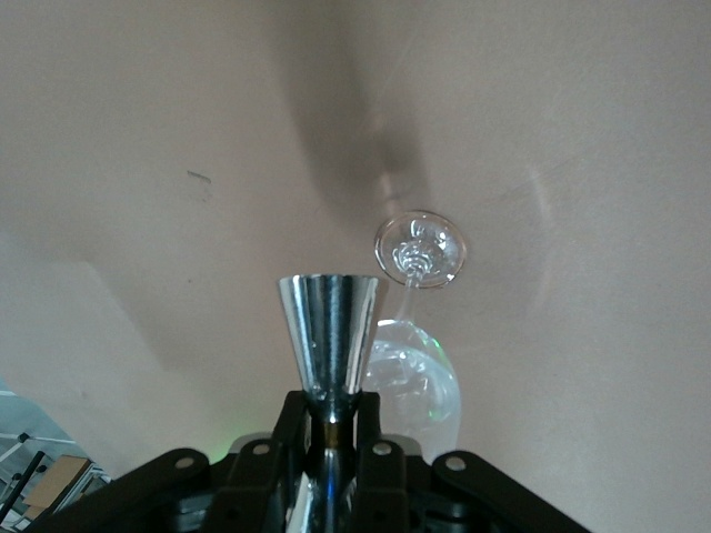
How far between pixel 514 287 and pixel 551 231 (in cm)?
5.4

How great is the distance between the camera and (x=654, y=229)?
0.276m

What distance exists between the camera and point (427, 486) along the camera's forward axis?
0.359 feet

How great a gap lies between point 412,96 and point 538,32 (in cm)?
7.5

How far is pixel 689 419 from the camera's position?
0.366 metres

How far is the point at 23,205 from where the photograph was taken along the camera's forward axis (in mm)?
408

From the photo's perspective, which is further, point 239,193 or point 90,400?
point 90,400

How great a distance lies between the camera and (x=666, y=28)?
21.5 cm

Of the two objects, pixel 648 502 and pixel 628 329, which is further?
pixel 648 502

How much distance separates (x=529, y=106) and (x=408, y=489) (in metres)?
0.227

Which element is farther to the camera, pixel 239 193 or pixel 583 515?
pixel 583 515

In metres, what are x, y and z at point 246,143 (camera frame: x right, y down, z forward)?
(-0.082, -0.092, 0.312)

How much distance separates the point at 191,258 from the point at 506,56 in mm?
303

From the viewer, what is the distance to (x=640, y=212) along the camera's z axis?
27.2 centimetres

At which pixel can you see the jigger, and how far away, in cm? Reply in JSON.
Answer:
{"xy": [327, 332], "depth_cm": 13.9}

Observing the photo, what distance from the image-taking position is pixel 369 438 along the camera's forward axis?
127mm

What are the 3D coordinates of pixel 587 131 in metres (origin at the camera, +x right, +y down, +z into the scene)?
(0.134, -0.082, 0.251)

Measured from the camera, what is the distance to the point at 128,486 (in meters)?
0.101
